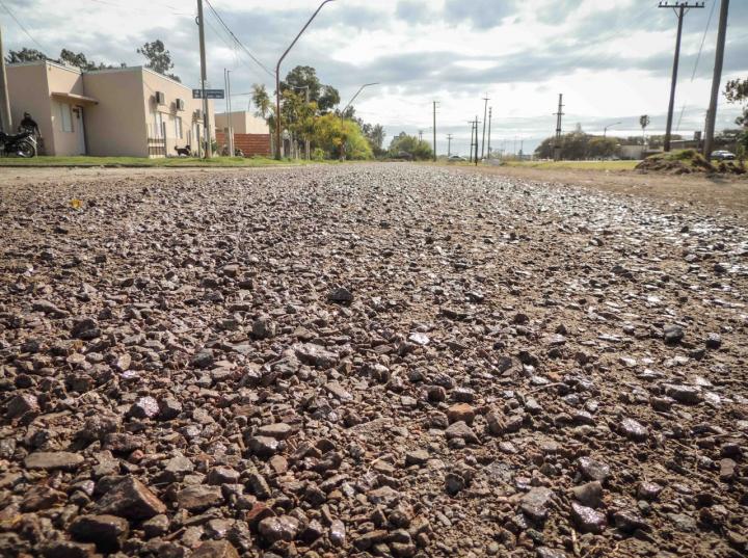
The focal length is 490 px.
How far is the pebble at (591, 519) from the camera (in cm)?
145.8
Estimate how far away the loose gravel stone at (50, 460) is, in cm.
158.7
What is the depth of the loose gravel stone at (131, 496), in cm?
138.9
